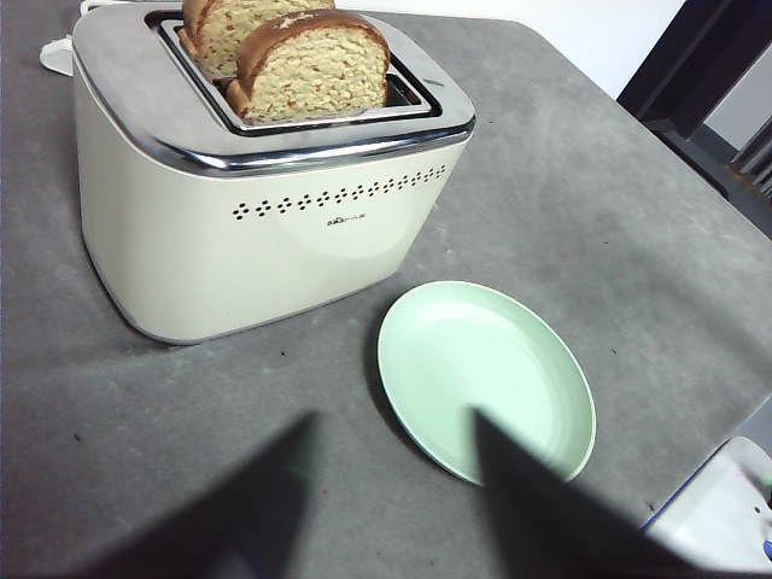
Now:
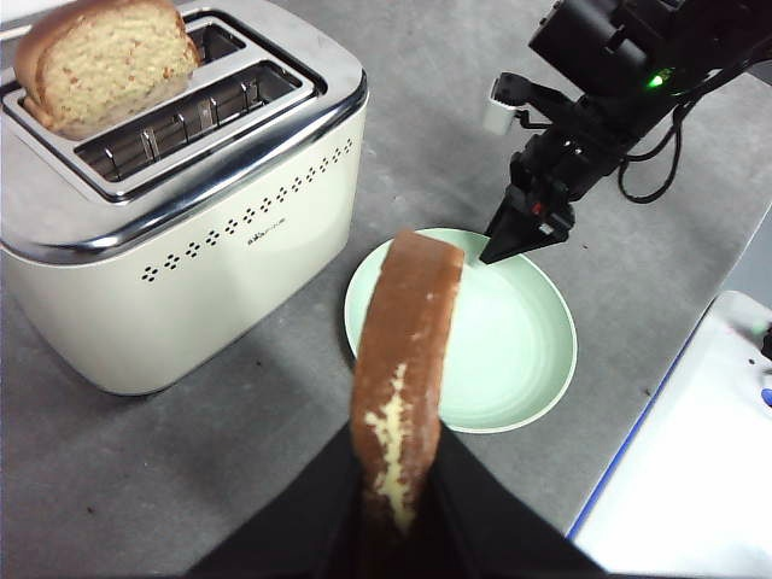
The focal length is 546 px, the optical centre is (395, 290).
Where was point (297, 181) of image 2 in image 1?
[390, 182]
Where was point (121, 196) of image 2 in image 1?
[243, 130]
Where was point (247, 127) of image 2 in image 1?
[366, 118]
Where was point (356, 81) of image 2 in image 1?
[466, 117]
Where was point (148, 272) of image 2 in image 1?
[241, 208]
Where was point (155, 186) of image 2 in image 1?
[275, 133]
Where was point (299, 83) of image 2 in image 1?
[418, 102]
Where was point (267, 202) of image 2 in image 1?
[360, 189]
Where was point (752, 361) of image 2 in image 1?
[757, 509]
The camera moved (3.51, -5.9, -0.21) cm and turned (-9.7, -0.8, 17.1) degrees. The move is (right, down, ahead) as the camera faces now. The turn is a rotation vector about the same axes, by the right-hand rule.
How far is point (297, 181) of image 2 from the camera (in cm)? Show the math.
Match in image 1: (390, 182)
Lens distortion: small
Corrected for the turn = (390, 182) rotated by (9.7, 0.8, -17.1) degrees = (350, 89)
Shift in y = 89 - 181 = -92 px
Pixels from centre = 89 - 290 = -201 px
Depth = (focal length · move down - pixels from centre · move ahead) / shift = (546 · (-5.9) - (-201) · (-0.21)) / (-92) = (-3221.4 - 42.21) / (-92) = -3263.61 / (-92) = 35.5 cm
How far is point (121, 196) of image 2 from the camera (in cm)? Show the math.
Match in image 1: (243, 130)
Lens distortion: small
Corrected for the turn = (243, 130) rotated by (9.7, 0.8, -17.1) degrees = (186, 81)
Shift in y = 81 - 196 = -115 px
Pixels from centre = 81 - 290 = -209 px
Depth = (focal length · move down - pixels from centre · move ahead) / shift = (546 · (-5.9) - (-209) · (-0.21)) / (-115) = (-3221.4 - 43.89) / (-115) = -3265.29 / (-115) = 28.4 cm
